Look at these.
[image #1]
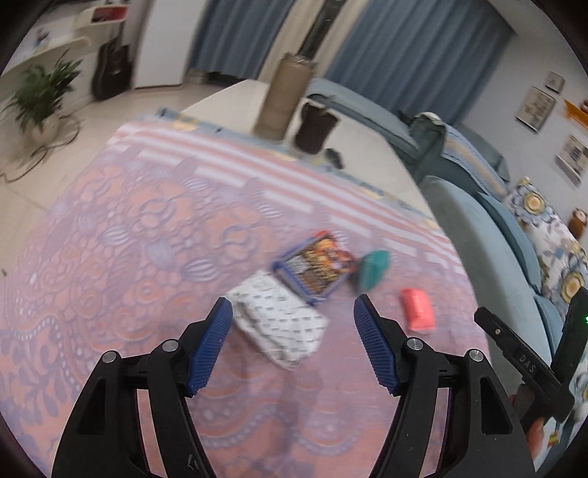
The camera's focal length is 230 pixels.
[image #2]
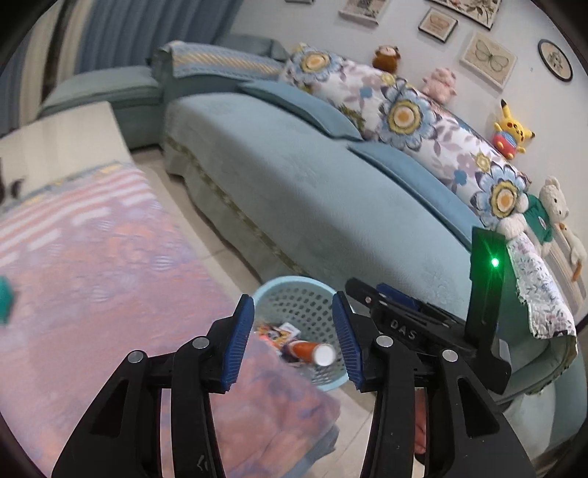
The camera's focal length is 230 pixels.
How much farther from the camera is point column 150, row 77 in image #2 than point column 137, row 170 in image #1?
605 millimeters
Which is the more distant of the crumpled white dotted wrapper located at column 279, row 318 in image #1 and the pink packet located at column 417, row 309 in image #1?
The pink packet
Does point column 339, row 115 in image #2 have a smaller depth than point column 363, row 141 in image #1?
No
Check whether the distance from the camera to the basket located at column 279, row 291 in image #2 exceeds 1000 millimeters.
No
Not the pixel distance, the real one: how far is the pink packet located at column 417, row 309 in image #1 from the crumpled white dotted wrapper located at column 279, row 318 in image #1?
About 177 millimeters
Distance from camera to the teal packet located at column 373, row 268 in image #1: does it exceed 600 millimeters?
No
